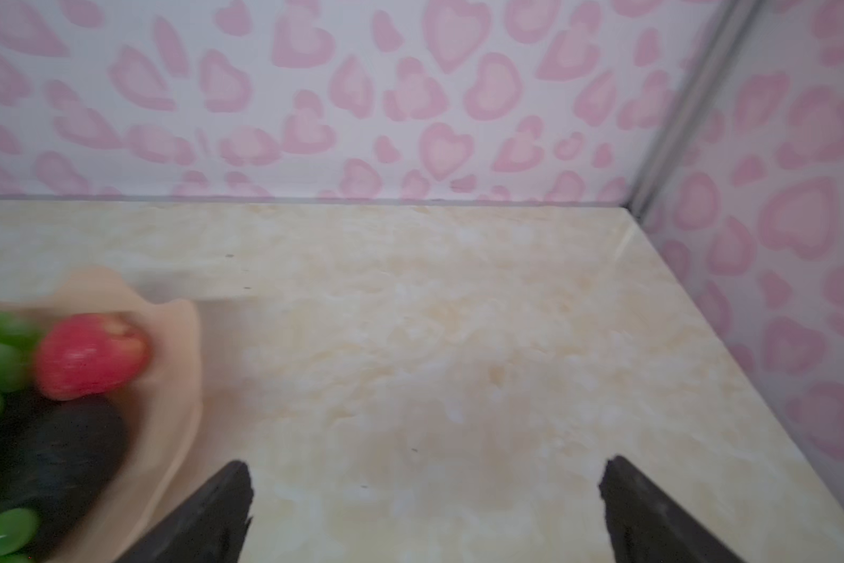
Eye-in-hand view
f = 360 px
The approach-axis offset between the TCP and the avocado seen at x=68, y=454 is 8.1 centimetres.
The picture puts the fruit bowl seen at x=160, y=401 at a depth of 26.2 centimetres.
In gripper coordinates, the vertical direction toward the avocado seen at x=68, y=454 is down.
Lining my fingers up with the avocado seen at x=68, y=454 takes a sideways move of 20.6 centimetres left.
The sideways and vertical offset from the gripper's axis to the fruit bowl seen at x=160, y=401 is 19.2 centimetres left and 11.0 centimetres down.
